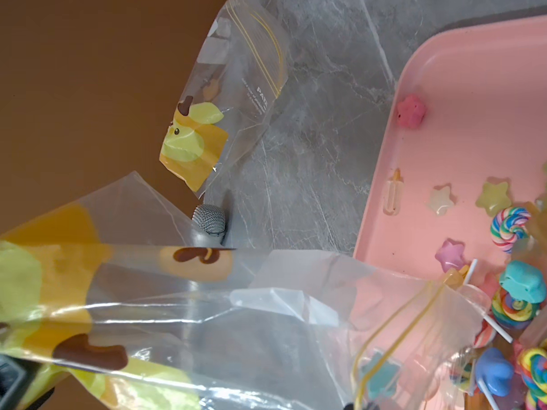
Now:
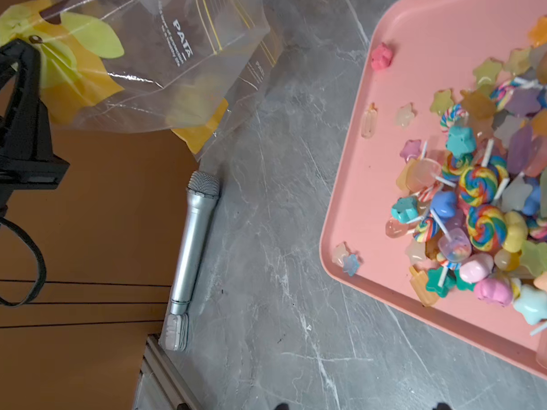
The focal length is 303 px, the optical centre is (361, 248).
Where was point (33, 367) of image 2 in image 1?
[54, 398]
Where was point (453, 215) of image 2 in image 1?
[509, 393]
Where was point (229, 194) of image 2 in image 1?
[236, 230]
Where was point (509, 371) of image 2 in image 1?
out of view
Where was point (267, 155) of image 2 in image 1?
[274, 198]
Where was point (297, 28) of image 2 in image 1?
[306, 41]
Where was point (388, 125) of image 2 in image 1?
[418, 206]
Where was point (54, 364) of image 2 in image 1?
[74, 392]
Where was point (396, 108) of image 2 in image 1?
[430, 186]
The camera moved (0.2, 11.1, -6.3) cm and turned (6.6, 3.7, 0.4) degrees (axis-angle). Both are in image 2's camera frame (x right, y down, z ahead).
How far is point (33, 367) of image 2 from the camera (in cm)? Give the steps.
Same point in image 1: (54, 398)
Lens distortion: small, but non-square pixels can throw off triangulation
Depth ≈ 51.9 cm
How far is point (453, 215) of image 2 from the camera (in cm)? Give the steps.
Same point in image 1: (509, 393)
Lens distortion: small, but non-square pixels can throw off triangulation
Depth ≈ 22.0 cm
